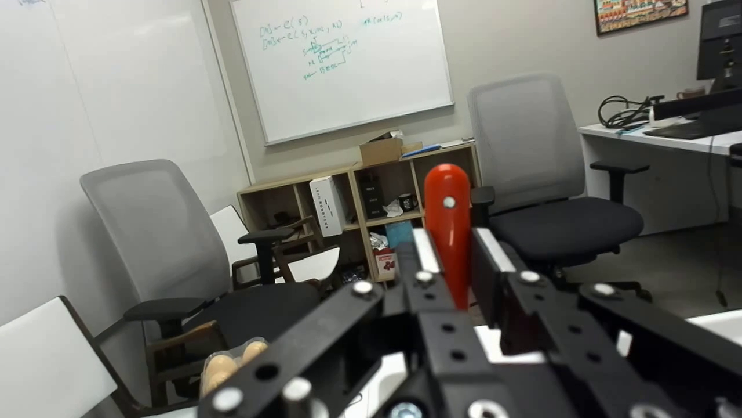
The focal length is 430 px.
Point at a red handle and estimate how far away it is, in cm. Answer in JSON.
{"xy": [447, 180], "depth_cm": 15.9}
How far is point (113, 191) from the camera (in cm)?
145.7
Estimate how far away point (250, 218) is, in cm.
287.5
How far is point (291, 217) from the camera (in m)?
3.081
